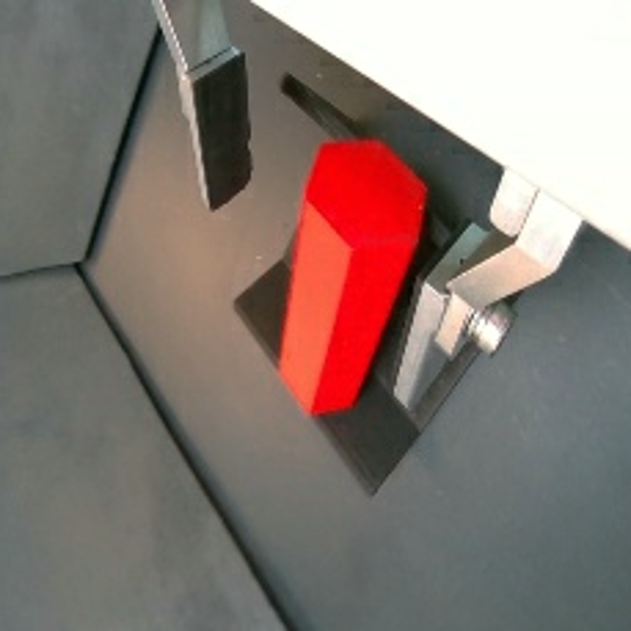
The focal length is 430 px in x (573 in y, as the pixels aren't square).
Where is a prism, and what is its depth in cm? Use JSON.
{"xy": [345, 268], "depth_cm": 16.0}
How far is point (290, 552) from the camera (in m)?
0.306
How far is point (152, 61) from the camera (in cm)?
33.5
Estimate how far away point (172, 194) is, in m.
0.337
